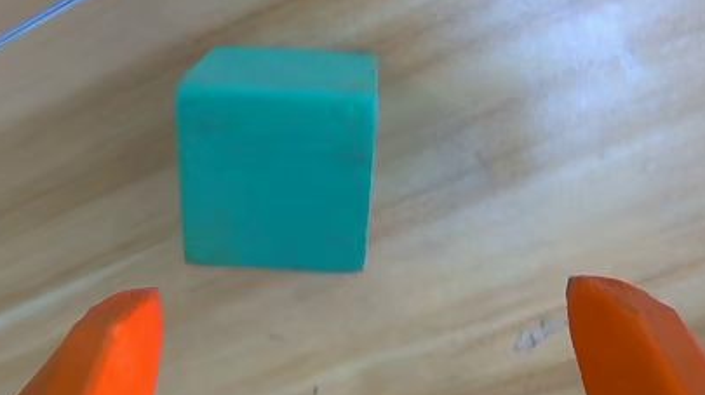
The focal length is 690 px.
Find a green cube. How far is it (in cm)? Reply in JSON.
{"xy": [277, 159], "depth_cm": 13.9}
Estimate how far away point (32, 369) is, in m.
0.222
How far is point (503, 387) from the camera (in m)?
0.215
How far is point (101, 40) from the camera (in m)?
0.170
